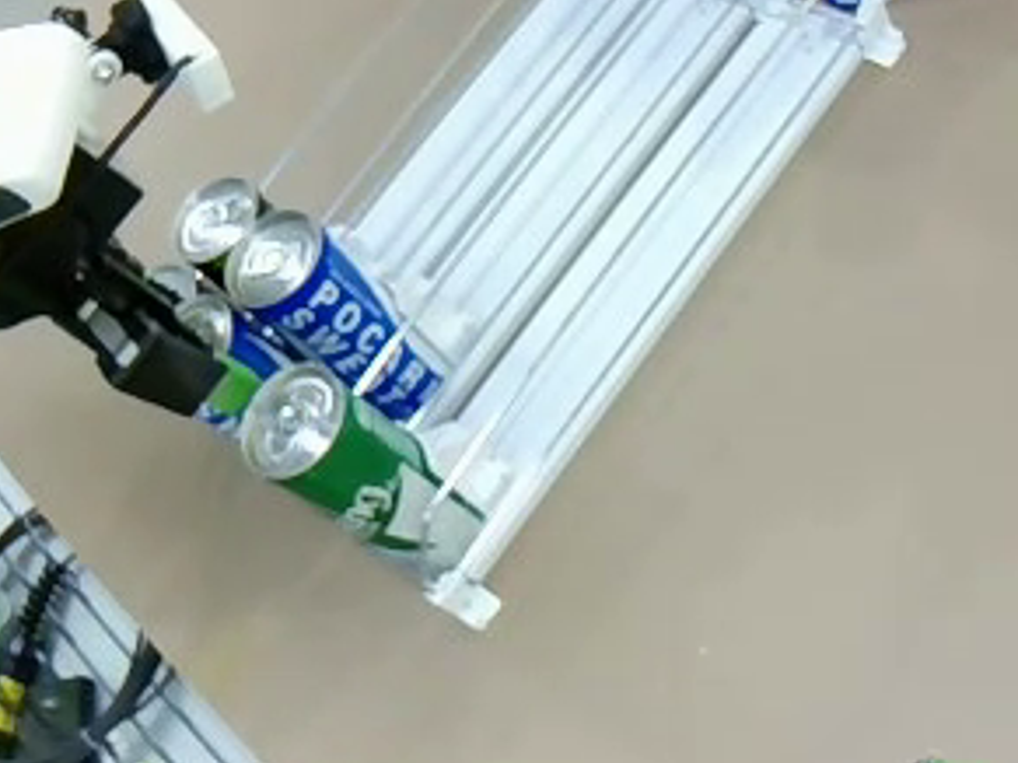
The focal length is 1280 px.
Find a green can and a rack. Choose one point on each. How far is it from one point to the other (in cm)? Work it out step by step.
Green can: at (316, 439), depth ≈ 51.0 cm
Rack: at (540, 201), depth ≈ 69.4 cm
Gap across the image ≈ 15.0 cm
Depth gap = 69.4 − 51.0 = 18.4 cm
Straight-line distance = √(gap across the image² + depth gap²) = √(15.0² + 18.4²) = 23.7 cm
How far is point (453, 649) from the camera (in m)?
0.608
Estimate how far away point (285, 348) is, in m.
0.580
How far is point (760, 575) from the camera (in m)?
0.563
